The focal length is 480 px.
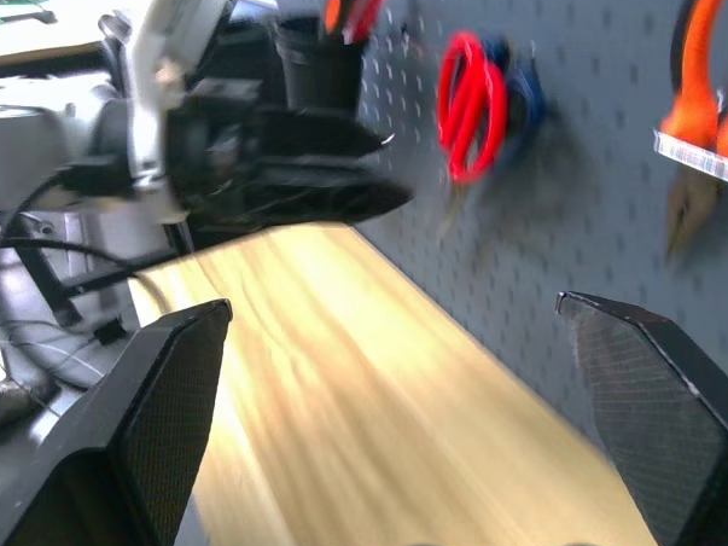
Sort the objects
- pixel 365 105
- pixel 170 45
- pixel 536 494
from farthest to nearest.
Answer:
pixel 365 105, pixel 536 494, pixel 170 45

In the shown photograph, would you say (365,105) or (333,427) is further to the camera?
(365,105)

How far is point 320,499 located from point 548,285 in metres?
0.229

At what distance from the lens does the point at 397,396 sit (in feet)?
1.363

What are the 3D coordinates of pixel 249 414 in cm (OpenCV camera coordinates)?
(-9.8, 12.2, 40.4)

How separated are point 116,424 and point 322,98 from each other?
1.254ft

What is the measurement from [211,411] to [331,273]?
46.9 cm

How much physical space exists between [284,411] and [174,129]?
0.900 feet

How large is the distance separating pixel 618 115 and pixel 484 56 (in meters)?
0.085

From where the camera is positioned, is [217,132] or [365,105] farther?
[365,105]

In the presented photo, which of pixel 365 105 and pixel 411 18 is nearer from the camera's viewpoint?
pixel 411 18

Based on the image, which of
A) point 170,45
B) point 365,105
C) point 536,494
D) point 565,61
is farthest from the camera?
point 365,105

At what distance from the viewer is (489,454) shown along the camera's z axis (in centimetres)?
36.8

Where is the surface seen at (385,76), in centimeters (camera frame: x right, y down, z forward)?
(2.1, -18.5, 44.7)

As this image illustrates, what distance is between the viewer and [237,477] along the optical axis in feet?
1.181

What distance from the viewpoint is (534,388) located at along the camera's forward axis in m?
0.409

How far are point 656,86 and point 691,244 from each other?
0.273 feet

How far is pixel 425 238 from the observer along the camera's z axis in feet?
1.599

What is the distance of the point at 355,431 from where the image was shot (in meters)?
0.390

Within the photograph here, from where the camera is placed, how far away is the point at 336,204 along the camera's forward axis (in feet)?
0.729

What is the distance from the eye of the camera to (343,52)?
0.386m

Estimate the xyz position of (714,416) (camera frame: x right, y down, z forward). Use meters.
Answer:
(0.046, 0.019, 0.063)

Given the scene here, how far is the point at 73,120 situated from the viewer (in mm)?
200
